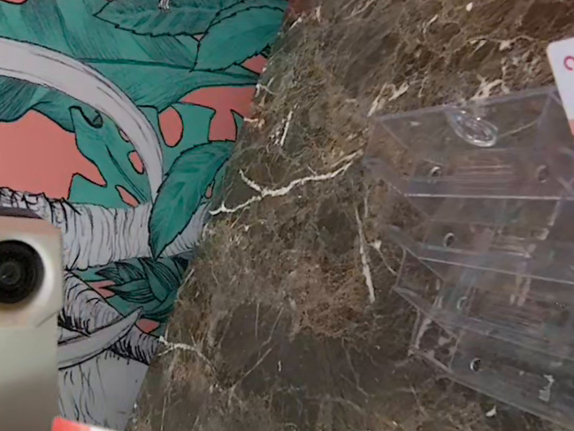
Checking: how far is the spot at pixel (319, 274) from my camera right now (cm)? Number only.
48.7
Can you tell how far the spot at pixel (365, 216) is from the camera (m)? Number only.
0.466
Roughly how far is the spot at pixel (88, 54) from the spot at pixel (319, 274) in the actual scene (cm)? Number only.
41.8
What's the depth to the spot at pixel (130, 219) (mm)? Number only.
748
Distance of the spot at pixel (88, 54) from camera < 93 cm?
yes
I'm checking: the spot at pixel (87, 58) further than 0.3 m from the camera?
yes
